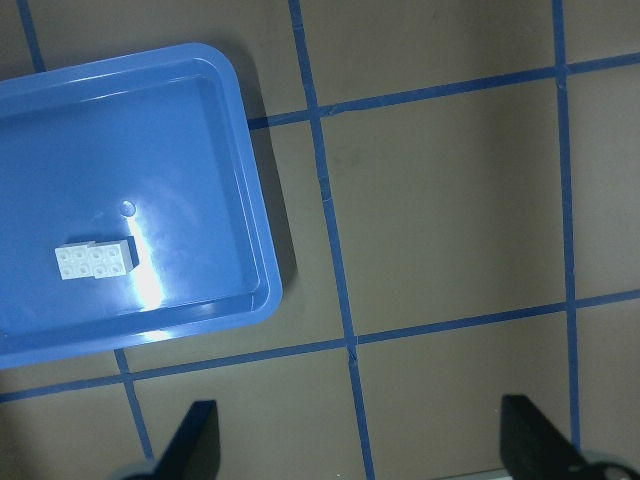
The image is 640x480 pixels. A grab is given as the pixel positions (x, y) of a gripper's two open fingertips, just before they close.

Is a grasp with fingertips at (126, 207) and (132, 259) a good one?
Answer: No

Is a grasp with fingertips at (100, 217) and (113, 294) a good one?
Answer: Yes

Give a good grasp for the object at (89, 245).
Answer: [[93, 230], [103, 283]]

